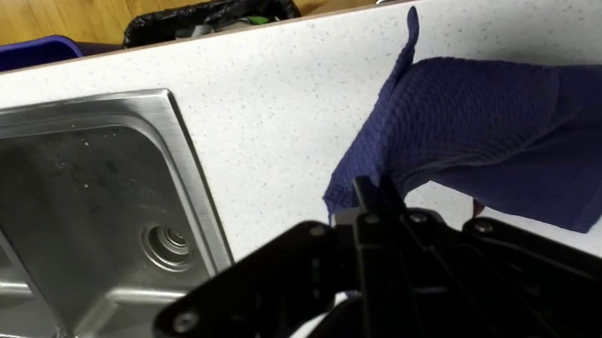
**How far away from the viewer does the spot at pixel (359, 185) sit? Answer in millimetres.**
159 mm

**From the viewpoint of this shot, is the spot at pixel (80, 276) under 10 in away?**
nope

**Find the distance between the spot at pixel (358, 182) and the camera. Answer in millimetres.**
162 mm

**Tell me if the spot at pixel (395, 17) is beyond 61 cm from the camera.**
nope

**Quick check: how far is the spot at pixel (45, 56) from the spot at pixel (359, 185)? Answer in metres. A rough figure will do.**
1.00 m

